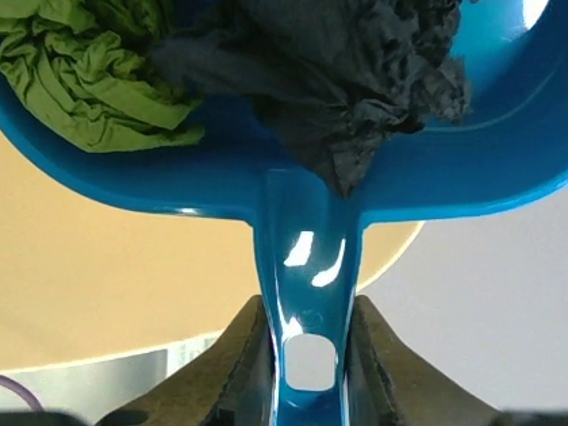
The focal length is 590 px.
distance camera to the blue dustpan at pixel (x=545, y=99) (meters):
0.111
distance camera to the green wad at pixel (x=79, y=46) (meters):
0.101
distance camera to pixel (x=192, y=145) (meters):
0.120
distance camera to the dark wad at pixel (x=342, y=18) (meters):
0.093
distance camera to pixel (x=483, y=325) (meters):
0.308
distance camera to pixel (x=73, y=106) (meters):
0.102
